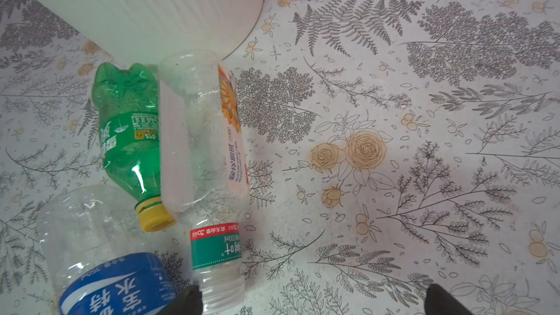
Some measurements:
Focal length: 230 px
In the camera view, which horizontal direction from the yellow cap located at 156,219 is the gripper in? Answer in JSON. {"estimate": "right"}
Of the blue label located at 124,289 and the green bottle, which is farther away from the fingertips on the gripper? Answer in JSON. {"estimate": "green bottle"}
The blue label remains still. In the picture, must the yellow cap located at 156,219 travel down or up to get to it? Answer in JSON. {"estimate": "down"}
